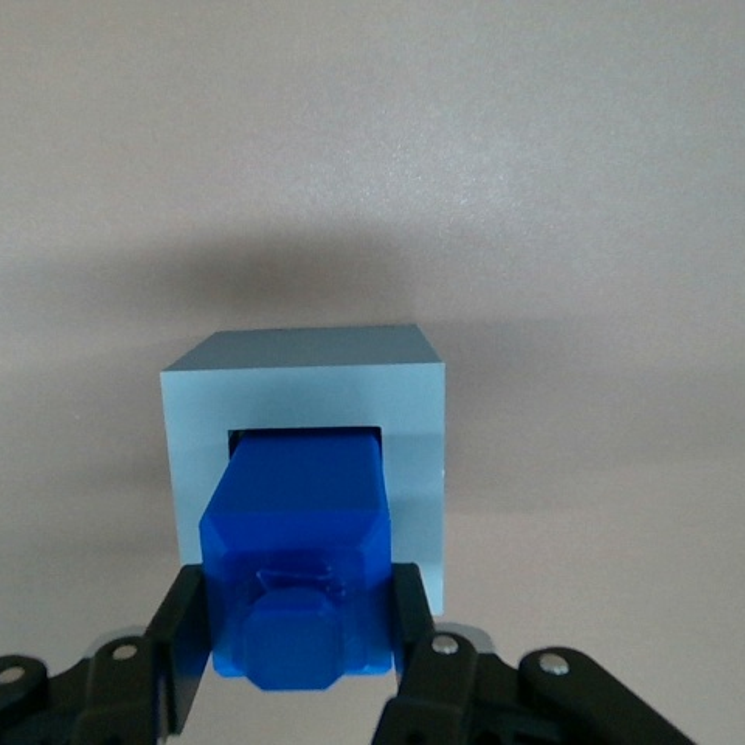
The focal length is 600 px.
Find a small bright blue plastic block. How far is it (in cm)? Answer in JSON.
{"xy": [295, 523], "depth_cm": 13.5}
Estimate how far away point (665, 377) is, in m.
0.266
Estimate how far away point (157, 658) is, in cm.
11.1
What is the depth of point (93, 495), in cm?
28.2
